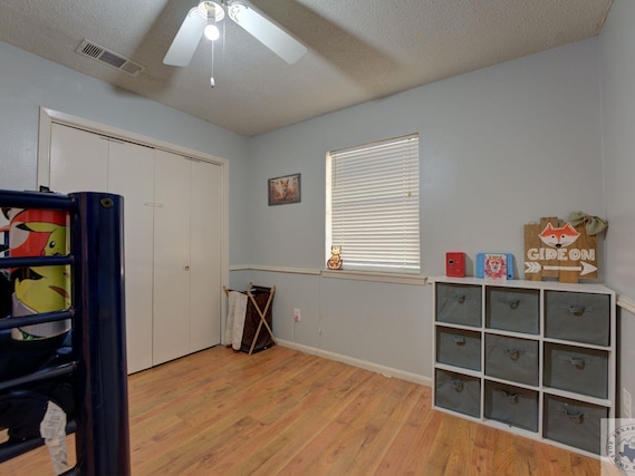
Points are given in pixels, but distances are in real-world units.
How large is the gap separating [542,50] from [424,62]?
0.72m

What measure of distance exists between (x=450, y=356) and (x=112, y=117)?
311 cm

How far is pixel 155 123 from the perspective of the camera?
8.53 feet

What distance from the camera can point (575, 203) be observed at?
187 cm

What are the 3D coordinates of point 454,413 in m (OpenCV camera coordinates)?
(0.89, 1.14, 1.95)

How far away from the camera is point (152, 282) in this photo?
2.59 meters

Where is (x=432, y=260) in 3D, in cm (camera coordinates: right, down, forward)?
(89, 17, 234)

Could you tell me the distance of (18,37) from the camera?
175 centimetres

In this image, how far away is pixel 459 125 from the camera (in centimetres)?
224

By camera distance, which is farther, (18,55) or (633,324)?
(18,55)

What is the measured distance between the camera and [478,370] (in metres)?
1.90

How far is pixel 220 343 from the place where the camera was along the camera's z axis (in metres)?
3.16

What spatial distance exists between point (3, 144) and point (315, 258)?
241cm

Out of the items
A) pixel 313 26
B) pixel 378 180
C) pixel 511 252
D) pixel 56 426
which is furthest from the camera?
pixel 378 180

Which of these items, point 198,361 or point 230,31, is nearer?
point 230,31

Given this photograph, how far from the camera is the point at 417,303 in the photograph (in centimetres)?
237

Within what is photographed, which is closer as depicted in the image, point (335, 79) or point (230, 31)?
point (230, 31)

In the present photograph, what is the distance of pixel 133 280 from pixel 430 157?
2647mm

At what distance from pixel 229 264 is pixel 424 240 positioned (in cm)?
203

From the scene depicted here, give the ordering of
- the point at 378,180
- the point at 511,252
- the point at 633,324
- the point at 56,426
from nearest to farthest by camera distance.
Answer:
the point at 56,426 → the point at 633,324 → the point at 511,252 → the point at 378,180

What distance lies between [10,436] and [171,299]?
7.83ft

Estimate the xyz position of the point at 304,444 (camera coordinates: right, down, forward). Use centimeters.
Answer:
(-8, 116, 165)

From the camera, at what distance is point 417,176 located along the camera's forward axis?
7.99 ft
